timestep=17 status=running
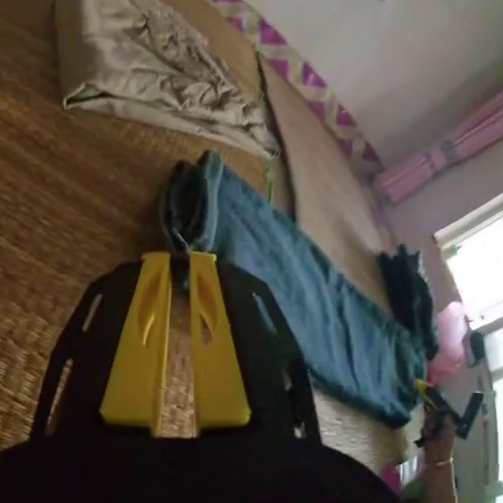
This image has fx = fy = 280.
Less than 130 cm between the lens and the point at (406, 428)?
Yes.
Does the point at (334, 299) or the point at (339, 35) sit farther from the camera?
The point at (339, 35), it's more distant.
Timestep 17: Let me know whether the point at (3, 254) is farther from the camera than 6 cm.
Yes.
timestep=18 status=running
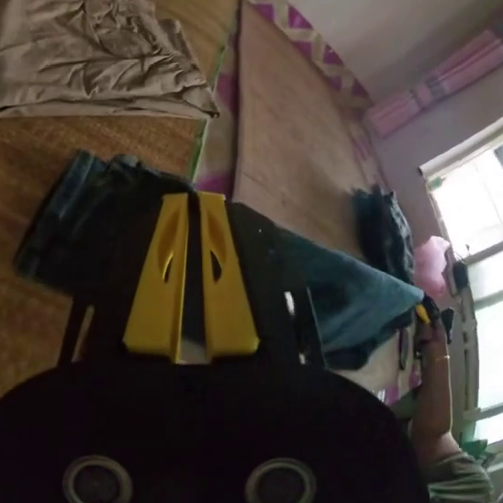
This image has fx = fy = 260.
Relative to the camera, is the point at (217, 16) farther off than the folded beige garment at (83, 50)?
Yes.
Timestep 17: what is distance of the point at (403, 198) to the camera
Estimated at 207.1 cm.
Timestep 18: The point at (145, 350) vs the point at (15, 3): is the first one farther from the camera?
No.
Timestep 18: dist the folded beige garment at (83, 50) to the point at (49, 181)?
It comes to 22.5 cm.
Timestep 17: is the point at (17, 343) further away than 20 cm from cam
No.
